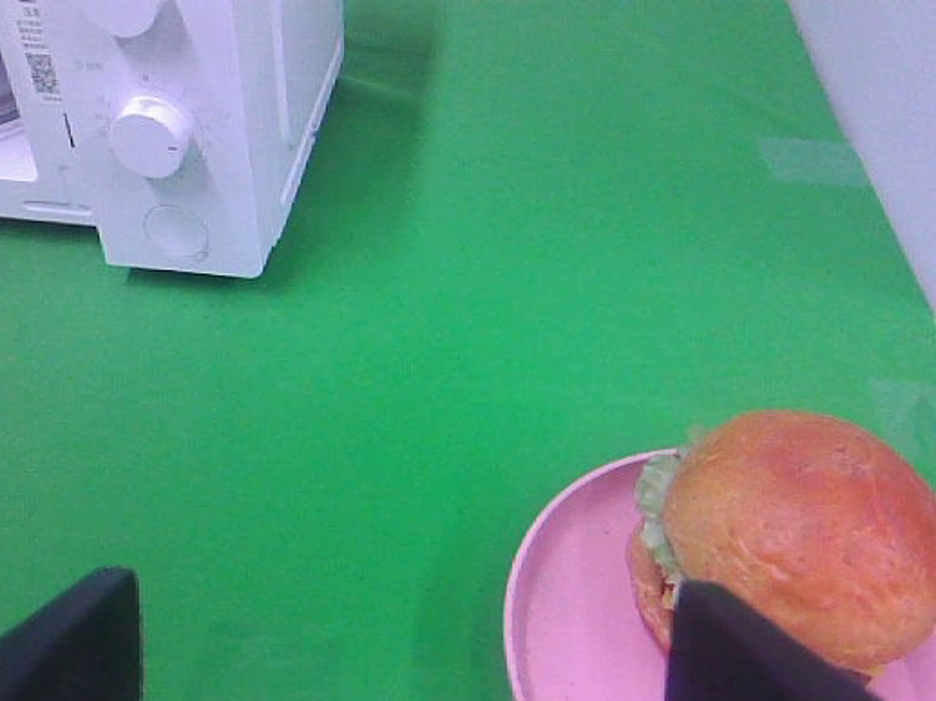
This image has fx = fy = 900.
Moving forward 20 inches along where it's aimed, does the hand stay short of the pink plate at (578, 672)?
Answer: No.
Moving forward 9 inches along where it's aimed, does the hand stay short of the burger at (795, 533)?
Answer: No.
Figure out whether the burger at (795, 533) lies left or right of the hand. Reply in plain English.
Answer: right
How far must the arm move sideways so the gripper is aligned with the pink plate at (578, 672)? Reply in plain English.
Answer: Looks like 3 inches right.
